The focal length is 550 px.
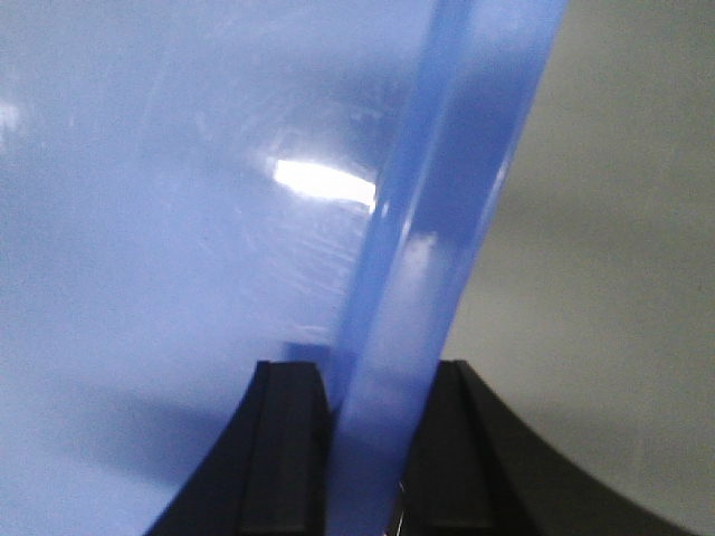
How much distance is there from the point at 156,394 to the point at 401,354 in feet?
0.28

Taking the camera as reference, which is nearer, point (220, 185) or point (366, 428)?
point (366, 428)

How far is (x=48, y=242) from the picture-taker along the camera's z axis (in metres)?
0.14

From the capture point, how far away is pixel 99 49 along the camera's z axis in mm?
139

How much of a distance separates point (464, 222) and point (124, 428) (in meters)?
0.11

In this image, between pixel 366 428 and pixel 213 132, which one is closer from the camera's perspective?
pixel 366 428

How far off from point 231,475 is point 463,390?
41mm

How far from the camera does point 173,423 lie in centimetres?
14.8

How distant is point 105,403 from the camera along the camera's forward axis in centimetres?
14.8

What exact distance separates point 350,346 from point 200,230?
49 millimetres

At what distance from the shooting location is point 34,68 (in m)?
0.14

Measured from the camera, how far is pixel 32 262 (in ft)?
0.47

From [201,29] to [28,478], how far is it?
128 millimetres

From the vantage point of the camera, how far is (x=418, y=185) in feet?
0.33

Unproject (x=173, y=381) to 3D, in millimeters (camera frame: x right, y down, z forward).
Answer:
(-48, 35, 146)

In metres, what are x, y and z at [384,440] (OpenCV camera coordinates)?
(0.005, 0.032, 0.092)

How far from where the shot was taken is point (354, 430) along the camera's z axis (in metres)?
0.09

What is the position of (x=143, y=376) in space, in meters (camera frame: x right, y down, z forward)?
(-0.056, 0.034, 0.146)

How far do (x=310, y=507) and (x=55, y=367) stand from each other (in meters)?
0.11

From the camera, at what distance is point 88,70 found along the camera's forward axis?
139mm

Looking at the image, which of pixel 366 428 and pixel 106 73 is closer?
pixel 366 428
